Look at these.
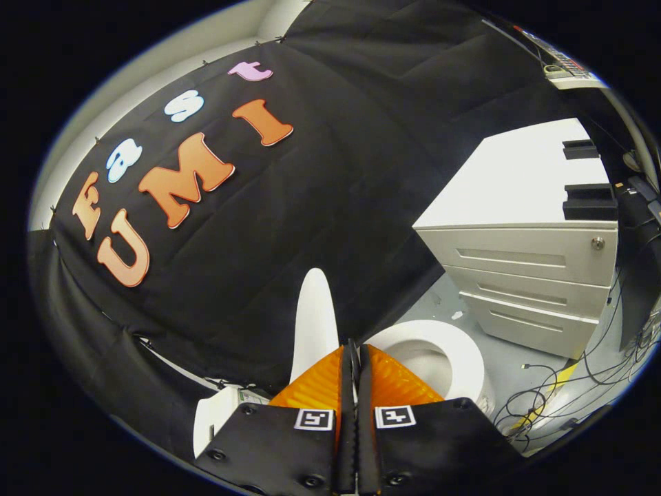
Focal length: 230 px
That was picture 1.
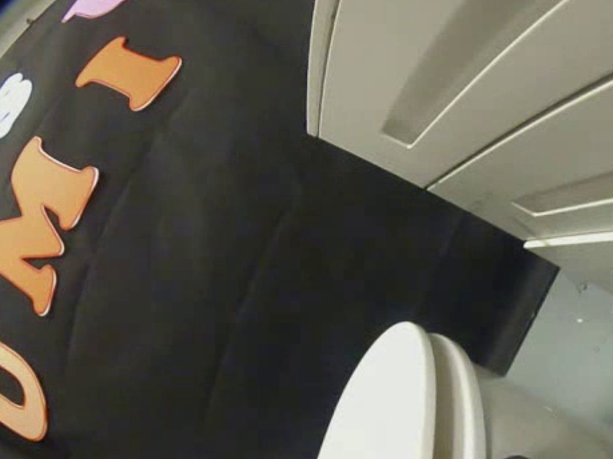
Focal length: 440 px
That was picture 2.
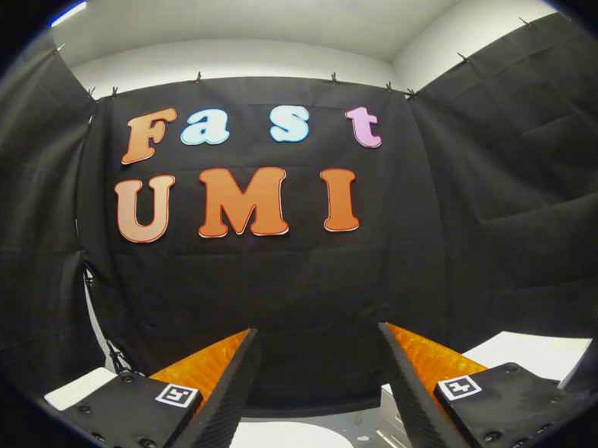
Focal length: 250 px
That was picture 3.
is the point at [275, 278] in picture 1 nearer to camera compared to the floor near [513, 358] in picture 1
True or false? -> False
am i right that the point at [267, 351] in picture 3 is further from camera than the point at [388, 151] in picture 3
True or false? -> False
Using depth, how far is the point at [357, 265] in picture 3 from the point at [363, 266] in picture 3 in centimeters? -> About 3.1 cm
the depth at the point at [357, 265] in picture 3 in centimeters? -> About 108.6 cm
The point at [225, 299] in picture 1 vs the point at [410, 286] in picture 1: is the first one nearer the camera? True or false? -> True
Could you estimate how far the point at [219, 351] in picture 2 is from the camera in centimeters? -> About 105.1 cm
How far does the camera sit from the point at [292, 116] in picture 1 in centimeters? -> About 88.3 cm
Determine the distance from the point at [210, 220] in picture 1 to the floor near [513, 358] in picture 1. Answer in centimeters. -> About 128.5 cm
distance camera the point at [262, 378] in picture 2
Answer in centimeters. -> About 107.4 cm
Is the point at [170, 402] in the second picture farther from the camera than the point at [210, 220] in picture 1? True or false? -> True
